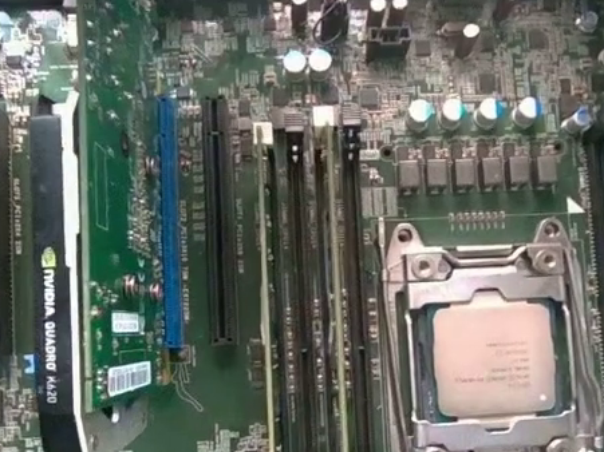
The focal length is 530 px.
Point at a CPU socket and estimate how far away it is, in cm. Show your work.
Location: (496, 396)
Edge pixels: (384, 364), (591, 350)
Size in pixels = √((591 - 384)² + (364 - 350)²) = 207 px
Real size ≈ 7.7 cm
Depth = focal length · real size / size in pixels = 530 · 7.7 / 207 = 19.7 cm
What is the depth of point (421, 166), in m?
0.20
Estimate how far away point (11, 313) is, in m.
0.19
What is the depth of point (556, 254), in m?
0.19
